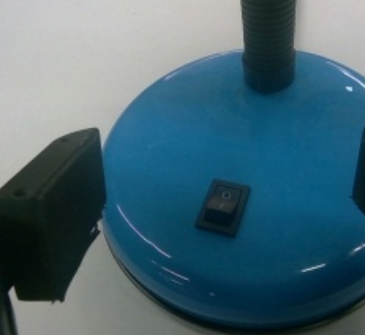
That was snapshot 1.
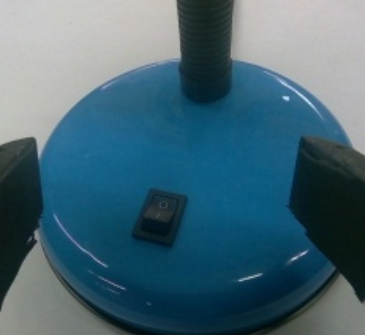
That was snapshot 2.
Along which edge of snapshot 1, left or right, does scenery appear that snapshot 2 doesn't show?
Left.

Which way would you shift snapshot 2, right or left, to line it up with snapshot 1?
Right.

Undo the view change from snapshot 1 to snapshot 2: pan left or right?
Left.

